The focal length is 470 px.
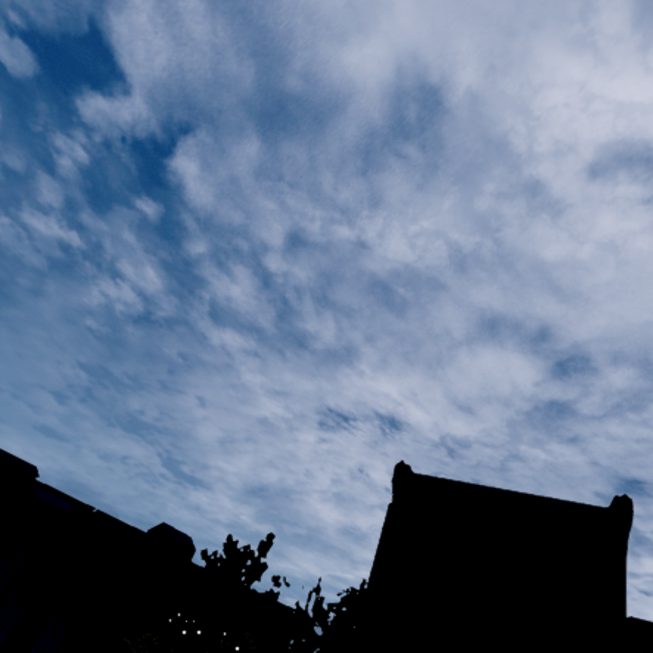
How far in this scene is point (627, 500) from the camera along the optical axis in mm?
9108

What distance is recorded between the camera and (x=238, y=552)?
24.1 ft

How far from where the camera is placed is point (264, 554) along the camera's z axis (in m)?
7.17

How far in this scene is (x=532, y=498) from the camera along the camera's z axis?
1037cm

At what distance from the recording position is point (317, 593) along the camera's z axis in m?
9.65
